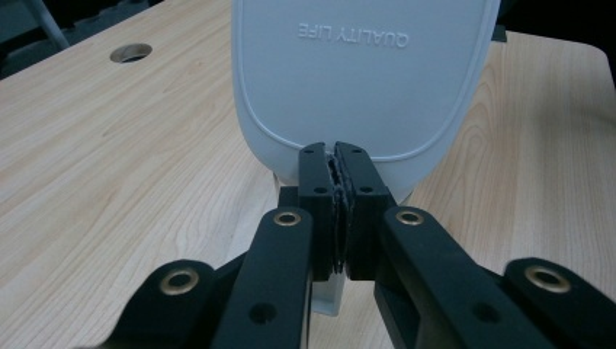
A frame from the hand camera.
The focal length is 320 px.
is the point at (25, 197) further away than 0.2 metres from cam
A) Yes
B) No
A
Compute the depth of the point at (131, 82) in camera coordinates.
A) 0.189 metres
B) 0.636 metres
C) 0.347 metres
C
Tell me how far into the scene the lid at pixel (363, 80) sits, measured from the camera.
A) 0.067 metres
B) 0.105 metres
B
